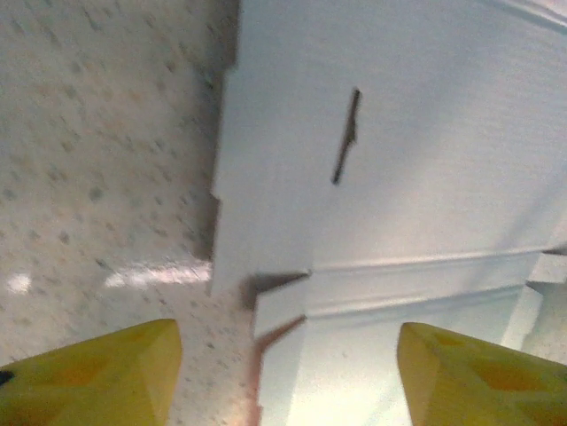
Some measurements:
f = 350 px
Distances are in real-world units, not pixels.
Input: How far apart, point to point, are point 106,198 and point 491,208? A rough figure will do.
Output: 20 centimeters or so.
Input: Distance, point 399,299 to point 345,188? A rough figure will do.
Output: 9 centimeters
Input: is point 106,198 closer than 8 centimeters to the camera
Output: No
